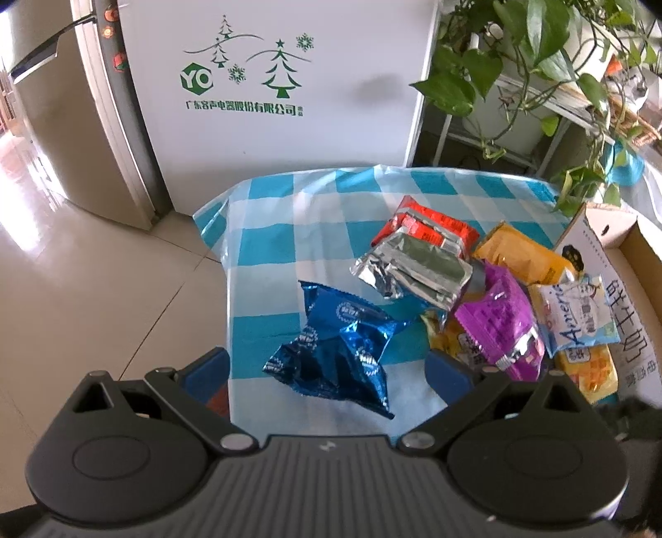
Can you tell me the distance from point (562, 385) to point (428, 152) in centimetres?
65.8

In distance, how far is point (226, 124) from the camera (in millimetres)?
442

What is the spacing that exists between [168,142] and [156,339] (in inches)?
15.53

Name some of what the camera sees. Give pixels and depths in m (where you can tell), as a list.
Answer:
- white appliance (290, 124): 0.411 m
- checked cloth (269, 248): 0.300 m
- blue packet (337, 352): 0.185 m
- leafy plant (538, 50)
- floor (83, 290): 0.591 m
- red packet (428, 231): 0.281 m

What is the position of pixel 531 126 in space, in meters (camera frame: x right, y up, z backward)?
(0.437, 0.324, -0.493)

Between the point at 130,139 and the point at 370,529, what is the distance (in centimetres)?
74.2

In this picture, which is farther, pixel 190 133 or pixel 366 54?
pixel 190 133

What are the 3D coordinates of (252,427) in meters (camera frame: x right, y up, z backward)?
(-0.054, -0.107, -0.198)

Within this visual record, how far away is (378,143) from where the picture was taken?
1.282ft

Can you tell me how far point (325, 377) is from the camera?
0.615 ft

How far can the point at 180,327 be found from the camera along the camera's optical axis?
554 millimetres

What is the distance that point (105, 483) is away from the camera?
1.45 inches

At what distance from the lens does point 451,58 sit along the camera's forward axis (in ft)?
1.00

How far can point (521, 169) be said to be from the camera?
58.6cm

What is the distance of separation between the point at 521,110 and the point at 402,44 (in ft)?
0.55

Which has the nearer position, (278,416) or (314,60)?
(278,416)

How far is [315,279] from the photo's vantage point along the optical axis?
27.7 centimetres

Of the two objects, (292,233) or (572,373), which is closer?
(572,373)
